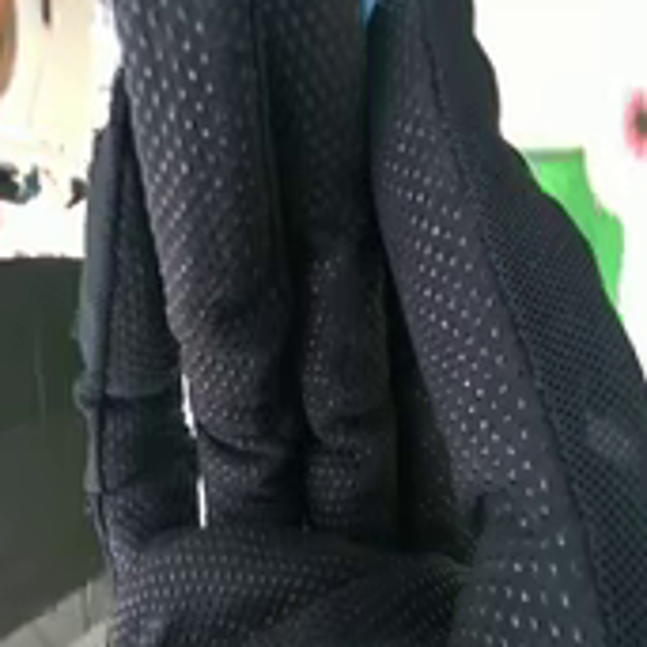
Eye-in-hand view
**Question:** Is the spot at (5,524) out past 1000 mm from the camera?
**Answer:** Nope.

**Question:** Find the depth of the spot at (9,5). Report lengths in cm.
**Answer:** I'd estimate 74.6 cm.

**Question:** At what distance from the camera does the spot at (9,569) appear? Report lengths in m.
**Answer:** That's 0.683 m.

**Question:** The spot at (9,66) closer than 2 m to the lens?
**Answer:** Yep.

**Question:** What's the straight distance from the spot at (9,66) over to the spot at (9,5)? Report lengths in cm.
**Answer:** My estimate is 6.1 cm.

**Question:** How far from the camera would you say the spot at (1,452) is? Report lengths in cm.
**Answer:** 66.9 cm or so.

